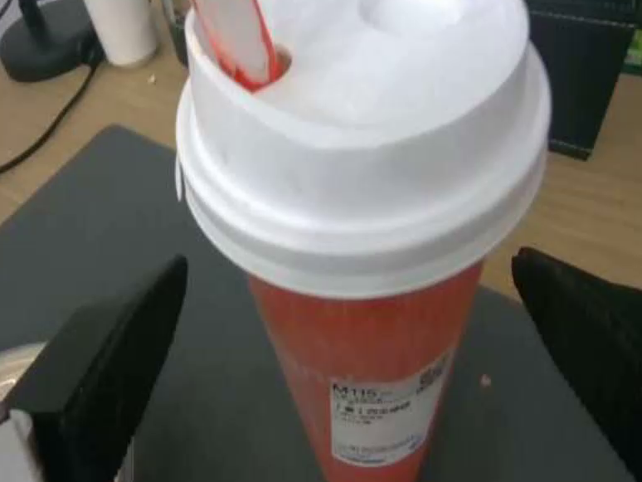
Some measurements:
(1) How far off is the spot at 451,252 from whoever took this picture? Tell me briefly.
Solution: Looks like 0.074 meters.
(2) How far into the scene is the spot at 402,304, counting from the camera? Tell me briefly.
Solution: About 0.088 meters.
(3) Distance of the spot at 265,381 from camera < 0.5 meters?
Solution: Yes
